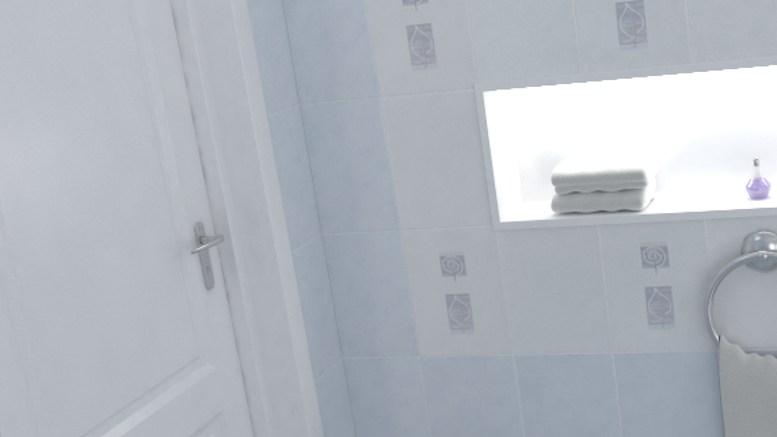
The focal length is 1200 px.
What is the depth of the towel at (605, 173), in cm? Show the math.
Edges: (551, 176), (658, 170)
Actual size: about 25.7 cm
Size in pixels = sqrt((658 - 551)^2 + (176 - 170)^2) = 107 px
Depth = focal length * actual size / size in pixels = 1200 * 25.7 / 107 = 288.2 cm
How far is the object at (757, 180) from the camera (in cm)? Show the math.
Edges: (758, 158), (749, 197)
Actual size: about 9.2 cm
Size in pixels = sqrt((758 - 749)^2 + (197 - 158)^2) = 40 px
Depth = focal length * actual size / size in pixels = 1200 * 9.2 / 40 = 276.0 cm
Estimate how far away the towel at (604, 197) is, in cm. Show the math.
Edges: (551, 209), (655, 192)
Actual size: about 25.5 cm
Size in pixels = sqrt((655 - 551)^2 + (209 - 192)^2) = 105 px
Depth = focal length * actual size / size in pixels = 1200 * 25.5 / 105 = 291.4 cm
